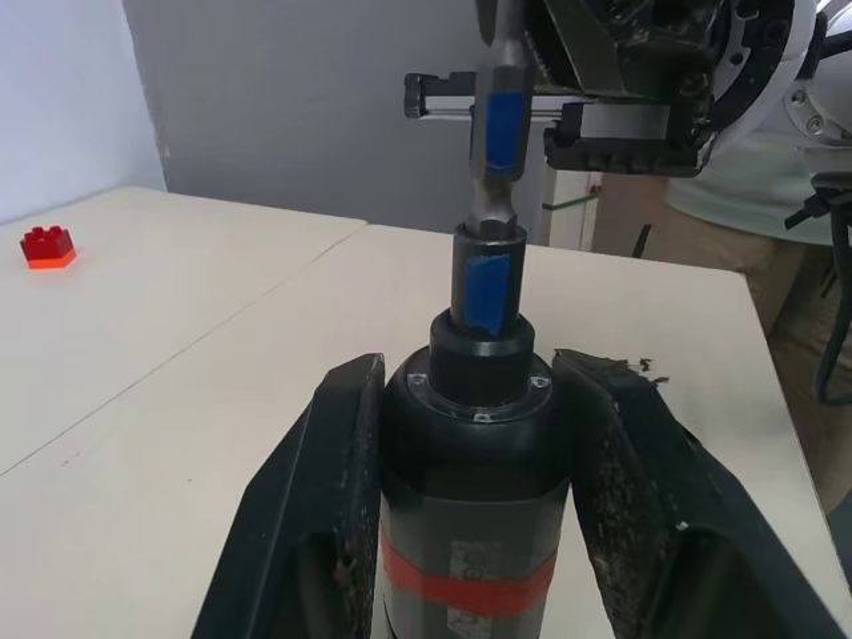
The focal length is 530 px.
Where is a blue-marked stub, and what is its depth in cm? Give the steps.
Position in the image: (486, 278)
Endpoints: (486, 329), (488, 257)
Size in pixels = √((488 - 486)² + (329 - 257)²) = 72 px
True size ≈ 1.1 cm
Depth = focal length · true size / size in pixels = 530 · 1.1 / 72 = 8.1 cm
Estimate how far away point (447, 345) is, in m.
0.078
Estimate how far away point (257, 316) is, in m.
0.387
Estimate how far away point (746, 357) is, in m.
0.341
